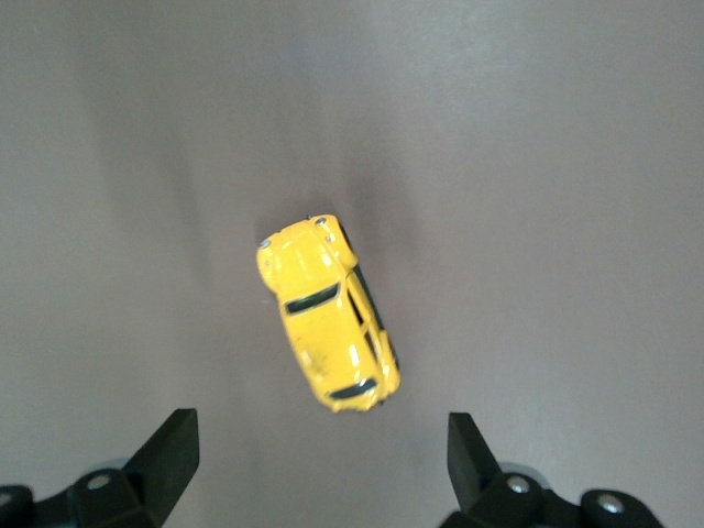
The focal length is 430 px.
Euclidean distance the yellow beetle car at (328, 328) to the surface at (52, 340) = 7.2 in
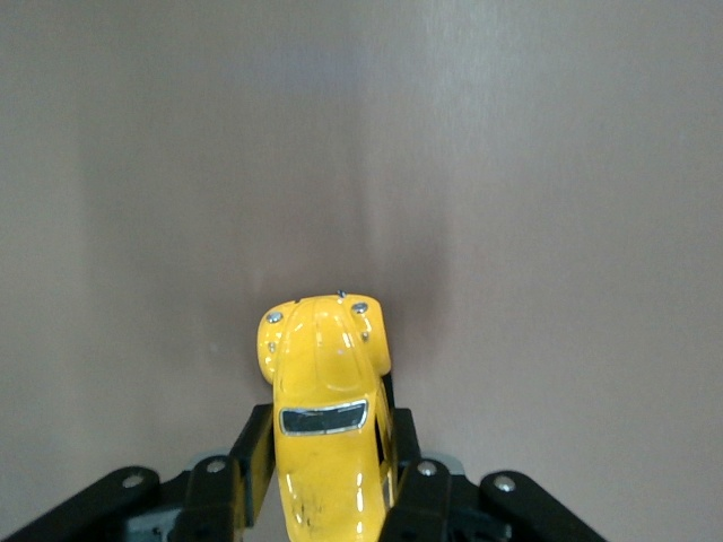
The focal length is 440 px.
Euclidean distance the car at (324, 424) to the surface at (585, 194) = 5.1 in
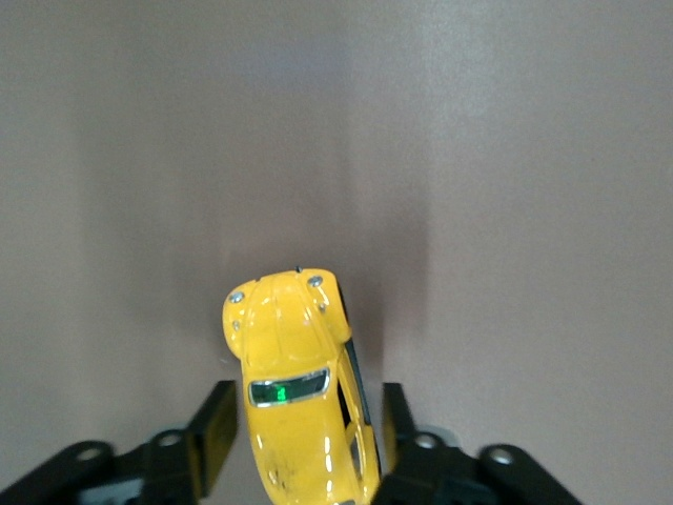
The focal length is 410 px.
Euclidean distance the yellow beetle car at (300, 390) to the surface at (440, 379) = 2.7 in
